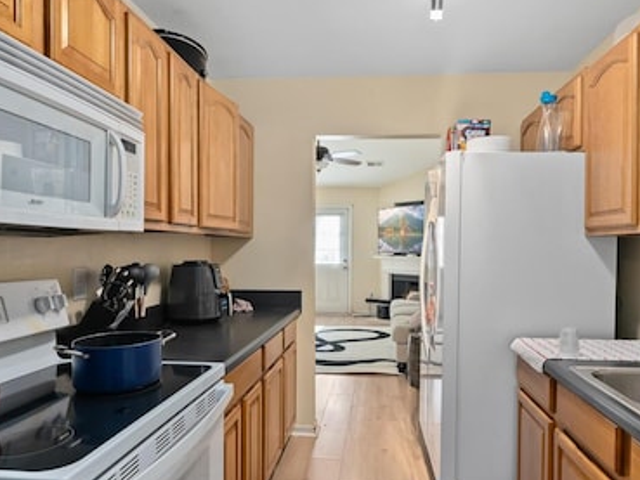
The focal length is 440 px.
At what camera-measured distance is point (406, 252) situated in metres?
7.31

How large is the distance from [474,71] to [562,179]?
1155 millimetres

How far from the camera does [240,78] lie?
3047mm

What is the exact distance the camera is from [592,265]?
6.38 feet

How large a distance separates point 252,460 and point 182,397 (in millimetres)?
899

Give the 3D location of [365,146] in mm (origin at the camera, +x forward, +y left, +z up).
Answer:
(4936, -524, 1051)

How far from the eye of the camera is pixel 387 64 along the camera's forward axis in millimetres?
2738

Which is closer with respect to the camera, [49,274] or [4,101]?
[4,101]

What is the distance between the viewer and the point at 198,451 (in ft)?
4.16

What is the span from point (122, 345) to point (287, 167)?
6.33 ft

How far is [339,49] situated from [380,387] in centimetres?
279

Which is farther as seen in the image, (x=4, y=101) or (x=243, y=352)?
(x=243, y=352)

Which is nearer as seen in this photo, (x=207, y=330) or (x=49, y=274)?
(x=49, y=274)

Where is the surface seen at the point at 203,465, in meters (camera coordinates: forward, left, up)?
(1.33, 0.33, -0.66)

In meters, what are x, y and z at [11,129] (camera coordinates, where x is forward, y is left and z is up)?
(1.05, 0.68, 0.25)

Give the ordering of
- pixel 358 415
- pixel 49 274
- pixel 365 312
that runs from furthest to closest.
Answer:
1. pixel 365 312
2. pixel 358 415
3. pixel 49 274

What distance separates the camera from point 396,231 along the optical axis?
743 centimetres

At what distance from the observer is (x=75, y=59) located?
1.37 m

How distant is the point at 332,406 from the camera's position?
3.48 meters

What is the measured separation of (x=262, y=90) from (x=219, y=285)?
1366mm

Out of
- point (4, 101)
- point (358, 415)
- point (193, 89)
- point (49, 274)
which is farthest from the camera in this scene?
point (358, 415)

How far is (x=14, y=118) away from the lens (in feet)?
3.47

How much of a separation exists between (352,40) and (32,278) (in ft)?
6.22
